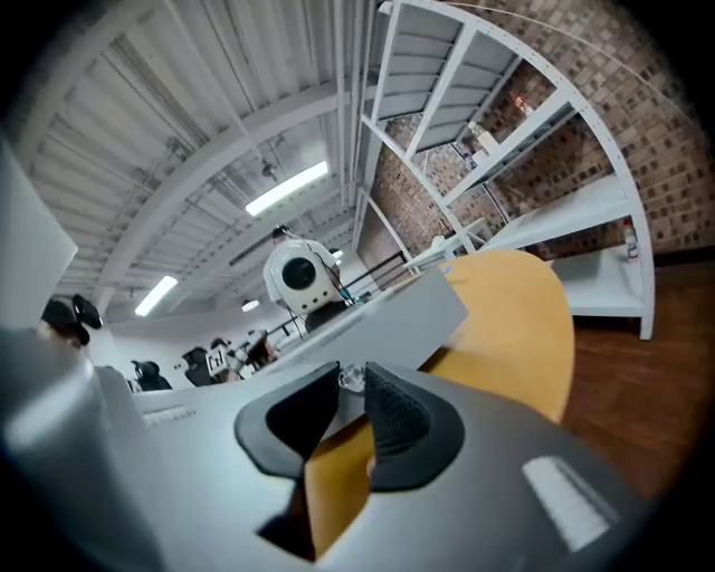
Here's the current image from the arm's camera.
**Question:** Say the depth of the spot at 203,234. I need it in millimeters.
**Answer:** Around 2148 millimeters.

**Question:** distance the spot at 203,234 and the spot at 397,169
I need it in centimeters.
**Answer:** Around 314.4 centimeters.

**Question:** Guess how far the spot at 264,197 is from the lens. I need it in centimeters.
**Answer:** Around 176.5 centimeters.

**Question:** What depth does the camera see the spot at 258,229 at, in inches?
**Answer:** Around 110.3 inches.

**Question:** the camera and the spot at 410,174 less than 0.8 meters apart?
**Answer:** No.

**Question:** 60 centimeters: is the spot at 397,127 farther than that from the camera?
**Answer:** Yes.

